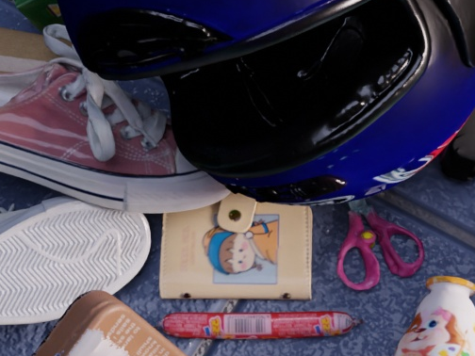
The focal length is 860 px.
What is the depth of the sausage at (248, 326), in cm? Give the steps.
Endpoints: (161, 325), (358, 324)
Actual size: about 14.6 cm
Apparent size = sqrt((358 - 161)^2 + (325 - 324)^2) = 197 px
Depth = focal length * actual size / apparent size = 860 * 14.6 / 197 = 63.7 cm
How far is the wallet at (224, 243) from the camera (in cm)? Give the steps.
Endpoints: (161, 247), (312, 247)
Actual size: about 11.6 cm
Apparent size = 312 - 161 = 151 px
Depth = focal length * actual size / apparent size = 860 * 11.6 / 151 = 66.1 cm
